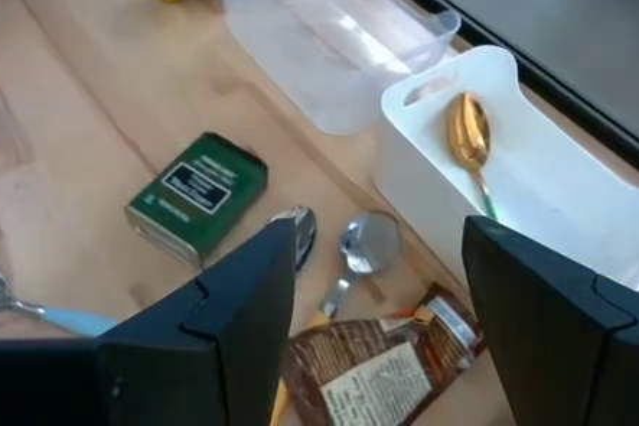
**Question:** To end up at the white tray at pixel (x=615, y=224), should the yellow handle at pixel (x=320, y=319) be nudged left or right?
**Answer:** right

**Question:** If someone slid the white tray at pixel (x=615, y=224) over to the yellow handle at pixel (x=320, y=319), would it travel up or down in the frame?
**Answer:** down

